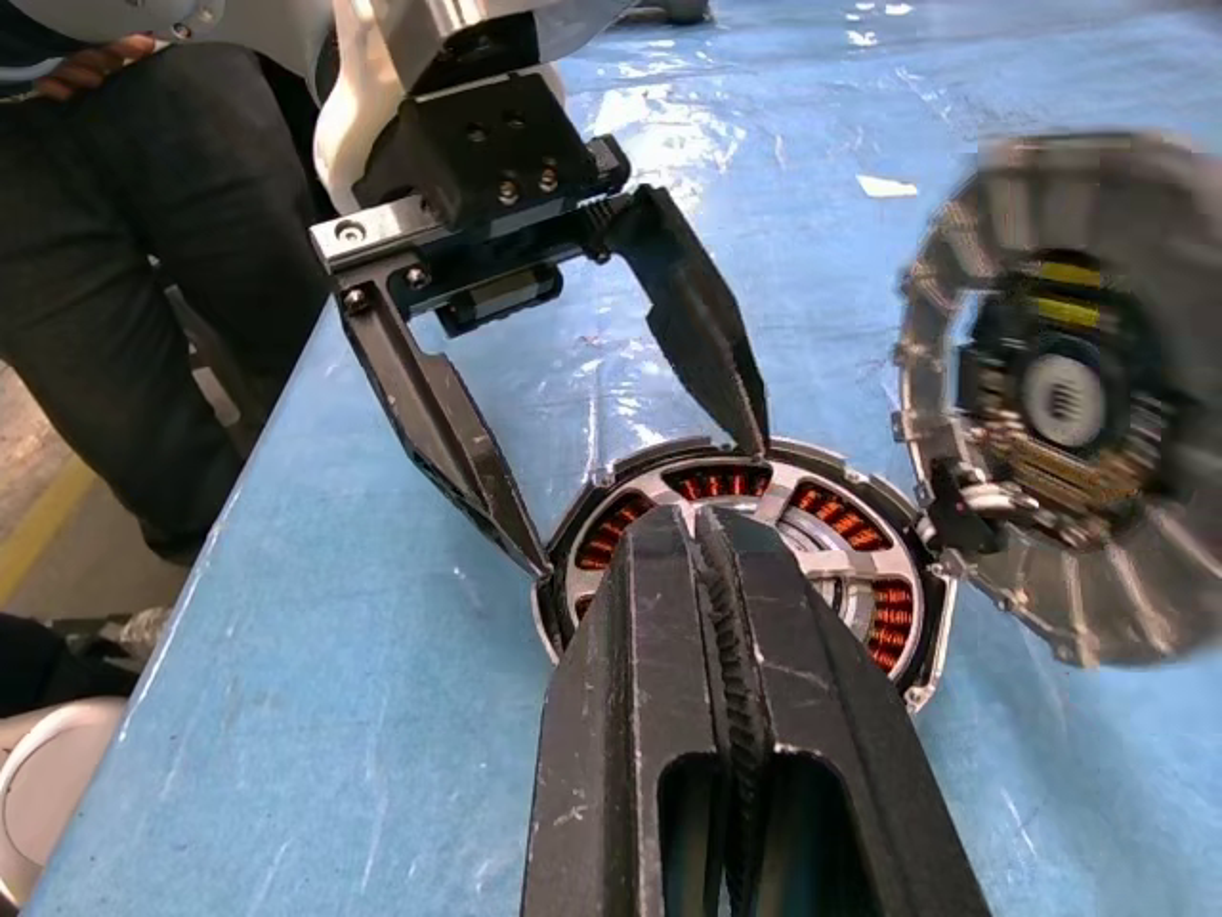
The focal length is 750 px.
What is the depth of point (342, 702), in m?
0.199
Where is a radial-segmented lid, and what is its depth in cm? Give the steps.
Position in the image: (1053, 390)
Edges: (1057, 136), (1057, 656)
Apparent size = 656 - 136 = 520 px
True size: about 8.6 cm
Depth = focal length * true size / apparent size = 750 * 8.6 / 520 = 12.4 cm
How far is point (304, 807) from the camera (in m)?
0.179
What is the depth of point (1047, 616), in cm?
13.4
